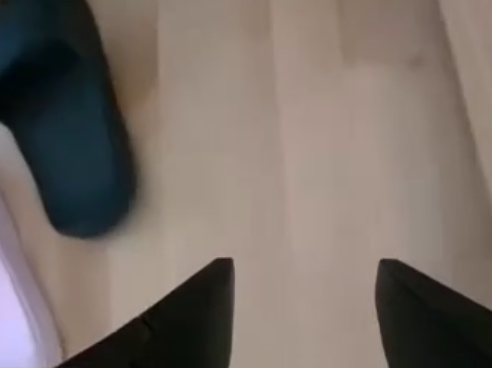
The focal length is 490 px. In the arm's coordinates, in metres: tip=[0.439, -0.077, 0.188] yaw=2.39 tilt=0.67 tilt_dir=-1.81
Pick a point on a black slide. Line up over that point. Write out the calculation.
Black slide: pixel (48, 97)
Spot straight below the gripper: (402, 300)
Offset right in the picture ≈ -0.248 m
Offset up in the picture ≈ 0.153 m
Picture right, in the arm's axes = (cos(yaw), sin(yaw)) = (cos(2.39), sin(2.39)) = (-0.731, 0.683)
Picture up, in the arm's axes = (-sin(yaw), cos(yaw)) = (-0.683, -0.731)
Move = offset right · picture right + offset up · picture up = -0.248 · (-0.731, 0.683) + 0.153 · (-0.683, -0.731) = (0.077, -0.281) m
Goal = tip + move = (0.439, -0.077) + (0.077, -0.281) = (0.516, -0.358) m
Length of the move = √(0.077² + (-0.281)²) = 0.291 m
Lined up to begin with (within 0.02 m)? 0.291 ≥ 0.02, so no
